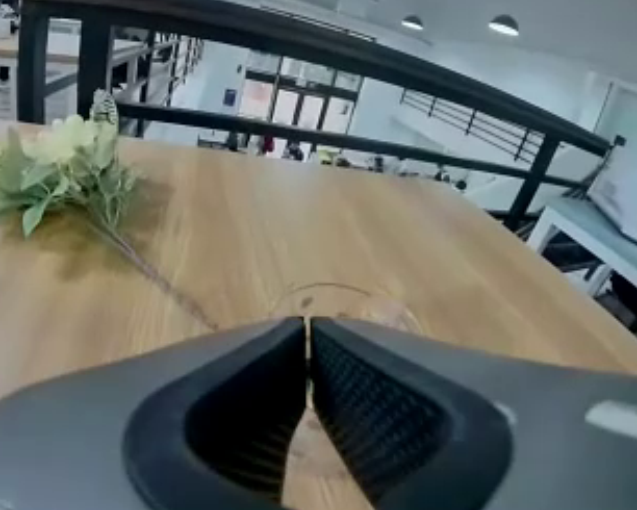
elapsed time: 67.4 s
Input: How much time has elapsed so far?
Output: 67.4 seconds have elapsed.
Input: Find the real distance, not the image one, between the spot at pixel (159, 273) and the railing located at (275, 48). Answer in cm. Leave out the unit.
Output: 50.9
Input: What distance separates the railing located at (275, 48) from the camera, in cm? Leave out the unit.
Output: 53.7
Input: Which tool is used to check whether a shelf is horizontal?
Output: A spirit level
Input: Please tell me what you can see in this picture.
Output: A gripper faces a wooden table with a pale flower stem and a clear round item on it, with dark railings and a bright indoor space beyond.
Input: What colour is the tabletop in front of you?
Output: The tabletop is a light wood brown.
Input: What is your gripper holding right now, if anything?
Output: Nothing that can be seen
